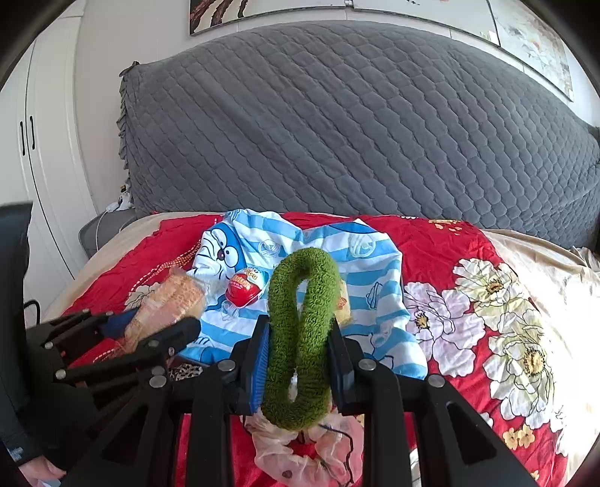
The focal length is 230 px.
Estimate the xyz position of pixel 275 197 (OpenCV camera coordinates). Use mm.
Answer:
(-62, -172, 594)

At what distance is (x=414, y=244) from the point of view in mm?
381

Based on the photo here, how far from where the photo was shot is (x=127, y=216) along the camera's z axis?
76.8cm

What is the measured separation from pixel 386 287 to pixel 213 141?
0.570 m

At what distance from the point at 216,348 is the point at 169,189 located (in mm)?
614

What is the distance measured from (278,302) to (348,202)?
0.496m

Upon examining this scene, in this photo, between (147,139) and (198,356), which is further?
(147,139)

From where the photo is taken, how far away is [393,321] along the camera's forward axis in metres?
0.210

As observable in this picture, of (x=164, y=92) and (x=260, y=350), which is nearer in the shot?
(x=260, y=350)

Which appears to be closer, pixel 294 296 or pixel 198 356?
pixel 294 296

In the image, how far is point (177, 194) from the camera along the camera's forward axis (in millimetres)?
631

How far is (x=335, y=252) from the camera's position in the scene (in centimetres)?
32.3

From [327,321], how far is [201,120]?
2.162 ft

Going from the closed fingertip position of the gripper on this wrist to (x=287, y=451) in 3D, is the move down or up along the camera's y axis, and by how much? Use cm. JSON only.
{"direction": "down", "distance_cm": 10.9}

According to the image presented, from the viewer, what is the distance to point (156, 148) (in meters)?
0.564

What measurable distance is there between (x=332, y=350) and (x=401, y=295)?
0.632 ft

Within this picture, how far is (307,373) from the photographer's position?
90 millimetres

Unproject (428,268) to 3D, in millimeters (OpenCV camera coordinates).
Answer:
(210, 11, 331)

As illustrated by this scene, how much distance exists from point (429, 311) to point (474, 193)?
17.49 inches

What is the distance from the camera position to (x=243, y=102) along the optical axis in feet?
1.584

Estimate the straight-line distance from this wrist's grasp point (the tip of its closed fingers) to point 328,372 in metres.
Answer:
0.042

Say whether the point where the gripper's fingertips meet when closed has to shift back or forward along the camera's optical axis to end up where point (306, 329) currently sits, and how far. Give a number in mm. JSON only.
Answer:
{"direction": "back", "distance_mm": 32}

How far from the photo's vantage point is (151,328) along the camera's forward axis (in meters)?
0.133

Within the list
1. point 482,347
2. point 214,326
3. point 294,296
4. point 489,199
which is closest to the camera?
point 294,296

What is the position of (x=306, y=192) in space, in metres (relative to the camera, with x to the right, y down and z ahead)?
(0.022, -0.178, 0.571)

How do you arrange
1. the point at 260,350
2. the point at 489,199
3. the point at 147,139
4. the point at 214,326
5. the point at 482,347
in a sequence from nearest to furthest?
the point at 260,350 < the point at 482,347 < the point at 214,326 < the point at 489,199 < the point at 147,139

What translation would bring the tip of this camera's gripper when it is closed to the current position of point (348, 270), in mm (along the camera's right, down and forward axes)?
(73, -23, 206)
